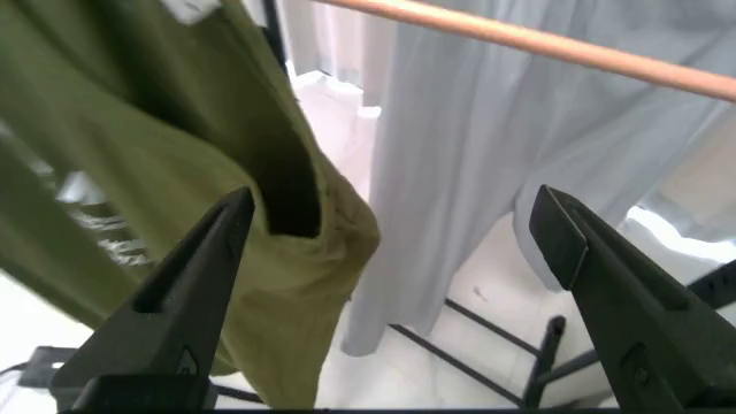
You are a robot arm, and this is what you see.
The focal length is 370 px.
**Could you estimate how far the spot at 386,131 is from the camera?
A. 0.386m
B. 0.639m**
A.

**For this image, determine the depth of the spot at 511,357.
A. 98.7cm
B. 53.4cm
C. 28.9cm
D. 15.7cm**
A.

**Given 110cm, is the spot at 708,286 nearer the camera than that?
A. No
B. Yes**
B.

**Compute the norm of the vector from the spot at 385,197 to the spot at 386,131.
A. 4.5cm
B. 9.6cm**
B.

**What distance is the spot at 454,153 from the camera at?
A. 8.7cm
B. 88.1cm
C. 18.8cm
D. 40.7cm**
D.

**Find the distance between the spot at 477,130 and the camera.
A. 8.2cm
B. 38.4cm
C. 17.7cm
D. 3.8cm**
B.

